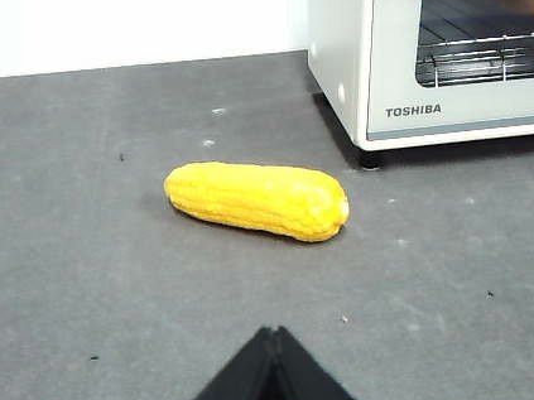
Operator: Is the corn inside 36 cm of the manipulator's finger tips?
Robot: yes
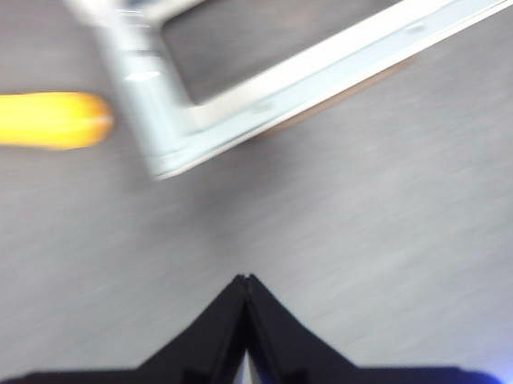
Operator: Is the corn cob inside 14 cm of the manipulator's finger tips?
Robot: no
